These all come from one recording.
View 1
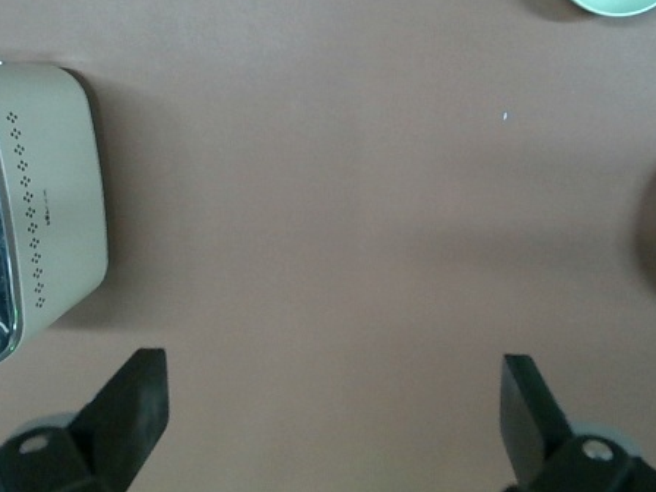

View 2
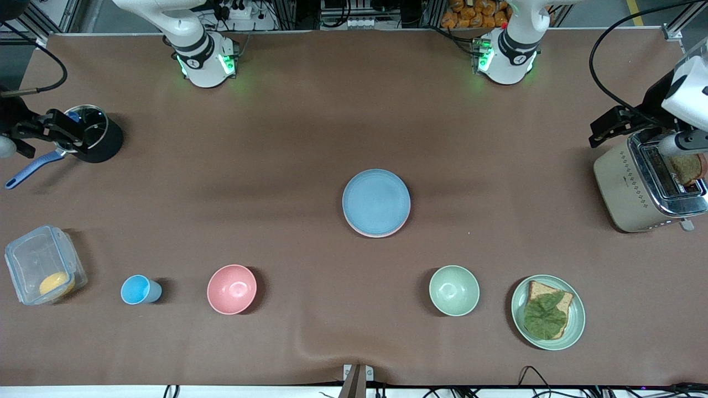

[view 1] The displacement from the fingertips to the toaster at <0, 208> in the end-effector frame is 27.8 centimetres left, 0.8 centimetres up and 27.5 centimetres forward.
